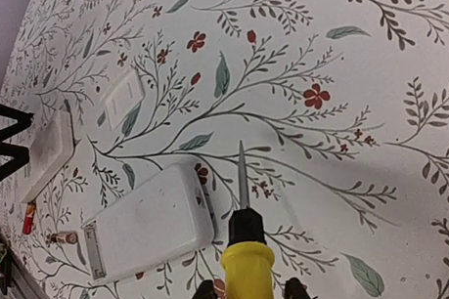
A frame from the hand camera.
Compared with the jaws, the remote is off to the left.
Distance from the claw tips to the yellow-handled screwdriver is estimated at 9 mm.
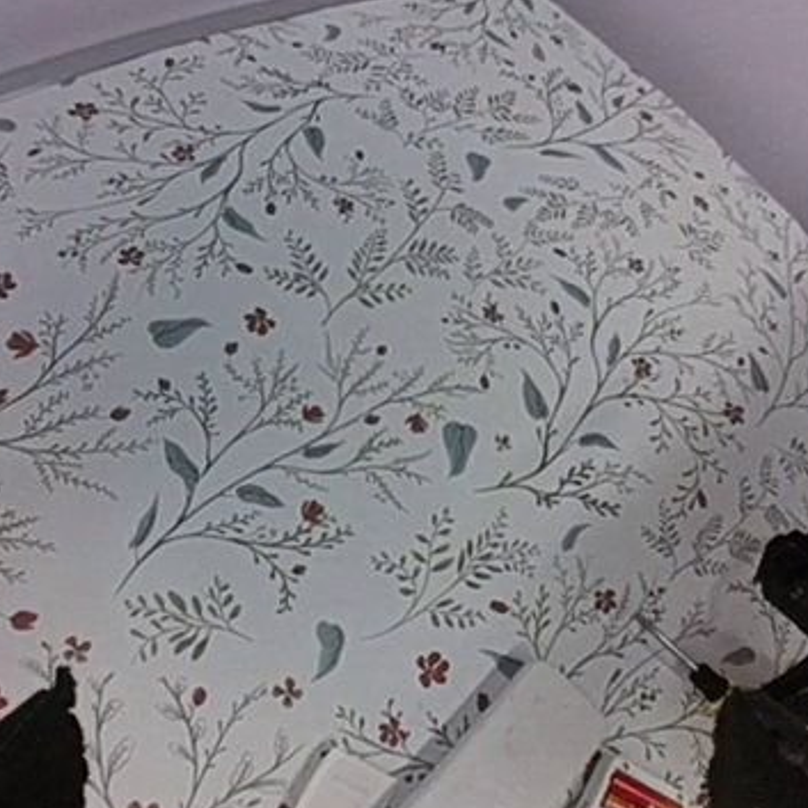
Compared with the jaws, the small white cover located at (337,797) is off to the left.
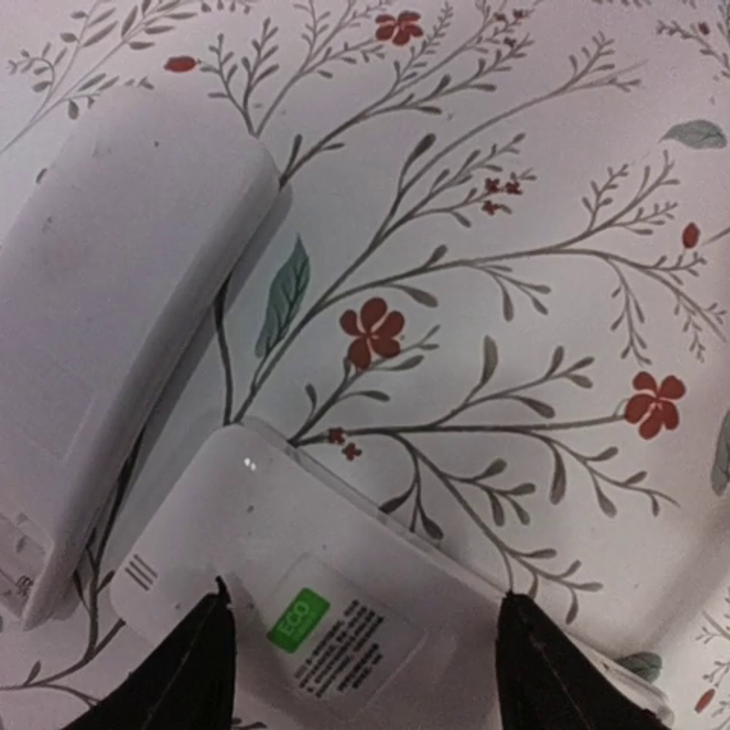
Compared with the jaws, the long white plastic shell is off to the left.
